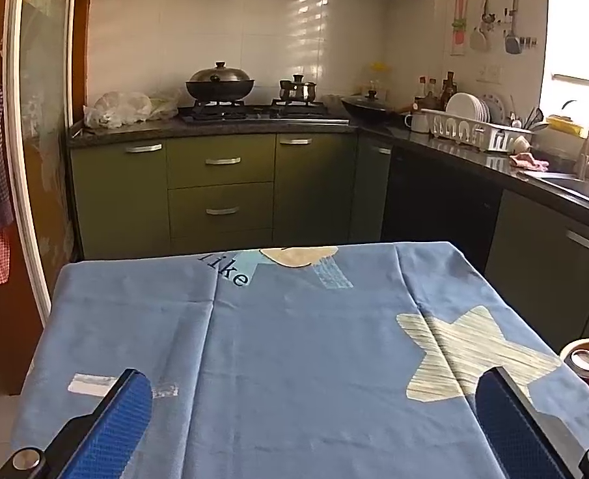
Operator: How far does the surface at column 534, row 402 lie from the point of view of this shot in cm? Digits only.
Robot: 34.2
Operator: Guess how far the surface at column 157, row 309 is from the lens. Give it in cm. Digits only.
Robot: 47.7
Operator: What's the distance between the surface at column 556, row 105 and the surface at column 562, row 221 in cm? Digits only.
Robot: 84.4
Operator: depth of the surface at column 274, row 242
Give it in cm. Digits only.
Robot: 188.7
Operator: How far is the surface at column 556, row 105 from me, looking through this camera in cm? Digits only.
Robot: 138.2
